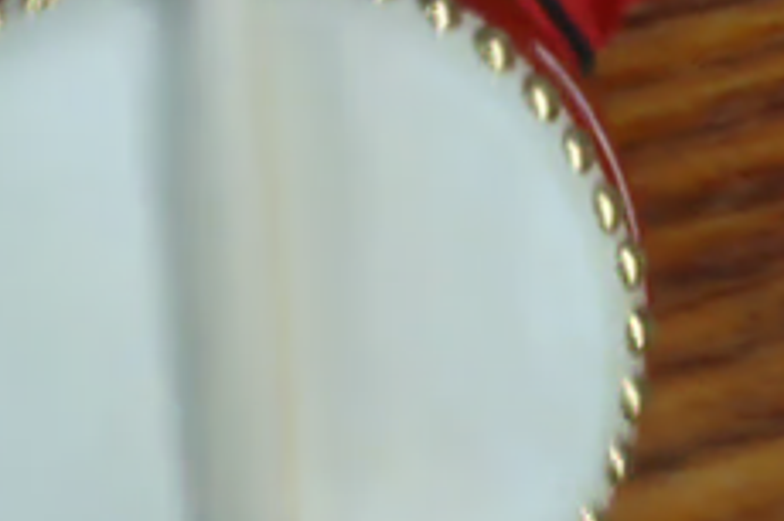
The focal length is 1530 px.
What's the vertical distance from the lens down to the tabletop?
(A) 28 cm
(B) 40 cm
B

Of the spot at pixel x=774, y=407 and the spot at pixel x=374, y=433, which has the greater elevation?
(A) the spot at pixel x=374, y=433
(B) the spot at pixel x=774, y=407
A

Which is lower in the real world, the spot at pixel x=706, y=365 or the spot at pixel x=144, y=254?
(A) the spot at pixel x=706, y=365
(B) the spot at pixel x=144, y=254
A

